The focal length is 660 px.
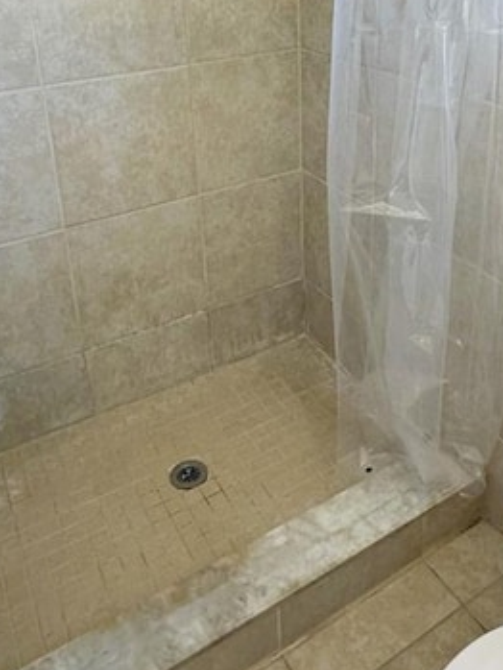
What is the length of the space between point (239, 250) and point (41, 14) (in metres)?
0.89

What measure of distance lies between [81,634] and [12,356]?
0.68 metres

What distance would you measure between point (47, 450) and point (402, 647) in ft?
3.31

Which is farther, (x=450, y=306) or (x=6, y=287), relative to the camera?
(x=6, y=287)

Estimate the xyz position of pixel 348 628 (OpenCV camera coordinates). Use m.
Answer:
(0.21, 0.56, 1.58)

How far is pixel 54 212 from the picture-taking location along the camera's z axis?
170 cm

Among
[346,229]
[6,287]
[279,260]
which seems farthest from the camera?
[279,260]

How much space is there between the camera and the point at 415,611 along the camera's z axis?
1.60 metres

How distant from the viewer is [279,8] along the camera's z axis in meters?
1.67

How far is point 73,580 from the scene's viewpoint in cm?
167

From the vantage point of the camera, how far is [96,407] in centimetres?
205

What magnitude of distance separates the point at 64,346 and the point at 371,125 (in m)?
1.08

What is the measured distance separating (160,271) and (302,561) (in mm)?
836

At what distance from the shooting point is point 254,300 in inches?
84.1

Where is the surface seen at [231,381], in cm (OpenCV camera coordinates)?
(-6, 11, 215)

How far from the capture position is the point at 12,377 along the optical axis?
187cm

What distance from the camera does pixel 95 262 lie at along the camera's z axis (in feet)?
5.99

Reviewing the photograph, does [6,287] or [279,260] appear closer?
[6,287]

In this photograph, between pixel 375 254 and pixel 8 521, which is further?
pixel 8 521

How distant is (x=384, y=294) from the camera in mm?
1441

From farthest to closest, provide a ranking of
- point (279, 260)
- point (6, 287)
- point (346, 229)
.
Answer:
point (279, 260), point (6, 287), point (346, 229)

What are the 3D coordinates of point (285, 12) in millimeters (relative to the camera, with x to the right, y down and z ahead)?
(93, -906, 1683)

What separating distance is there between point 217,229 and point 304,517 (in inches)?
31.6
